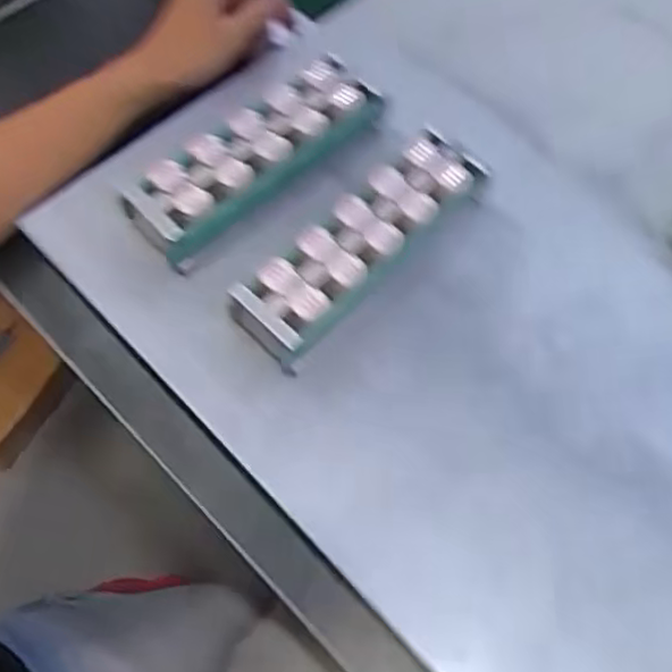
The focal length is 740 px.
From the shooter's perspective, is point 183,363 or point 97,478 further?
point 97,478

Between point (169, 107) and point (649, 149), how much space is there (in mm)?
364

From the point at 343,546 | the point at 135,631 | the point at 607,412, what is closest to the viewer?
the point at 343,546

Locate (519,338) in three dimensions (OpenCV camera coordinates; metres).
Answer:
(0.124, 0.002, 0.495)

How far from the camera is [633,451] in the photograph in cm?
46.3

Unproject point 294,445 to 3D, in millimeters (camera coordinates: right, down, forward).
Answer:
(-26, 68, 459)

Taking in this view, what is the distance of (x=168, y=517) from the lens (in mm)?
1007

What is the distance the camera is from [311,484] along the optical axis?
0.45 m

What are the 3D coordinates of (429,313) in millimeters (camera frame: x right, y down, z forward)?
(64, -15, 497)

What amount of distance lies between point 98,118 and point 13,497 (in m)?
0.80

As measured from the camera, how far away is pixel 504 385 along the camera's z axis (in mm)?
484

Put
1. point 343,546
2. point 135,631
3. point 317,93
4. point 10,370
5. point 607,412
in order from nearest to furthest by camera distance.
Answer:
1. point 343,546
2. point 607,412
3. point 317,93
4. point 135,631
5. point 10,370

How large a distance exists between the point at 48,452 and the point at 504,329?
2.621ft

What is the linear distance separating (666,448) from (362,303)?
0.22m

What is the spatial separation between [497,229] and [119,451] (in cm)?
68.8

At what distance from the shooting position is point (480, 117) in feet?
1.86

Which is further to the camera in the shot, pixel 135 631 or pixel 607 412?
pixel 135 631

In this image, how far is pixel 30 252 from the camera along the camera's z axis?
0.52 meters

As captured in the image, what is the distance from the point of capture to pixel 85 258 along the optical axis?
0.52 m

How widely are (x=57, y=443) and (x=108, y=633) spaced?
52.9 cm

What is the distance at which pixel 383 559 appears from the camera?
427 millimetres

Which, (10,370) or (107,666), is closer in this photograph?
(107,666)

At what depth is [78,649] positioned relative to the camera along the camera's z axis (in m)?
0.56
